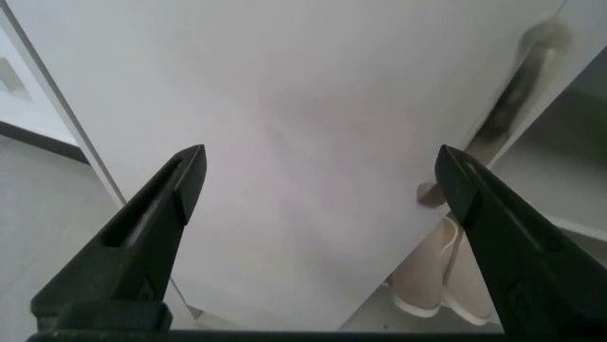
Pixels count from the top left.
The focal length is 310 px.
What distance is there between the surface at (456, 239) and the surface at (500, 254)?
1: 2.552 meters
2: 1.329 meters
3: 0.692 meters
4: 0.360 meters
4
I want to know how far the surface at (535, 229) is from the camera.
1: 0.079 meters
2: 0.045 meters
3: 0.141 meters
1
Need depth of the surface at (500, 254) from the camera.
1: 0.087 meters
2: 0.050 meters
1
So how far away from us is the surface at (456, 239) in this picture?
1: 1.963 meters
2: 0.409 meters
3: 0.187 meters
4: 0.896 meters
2
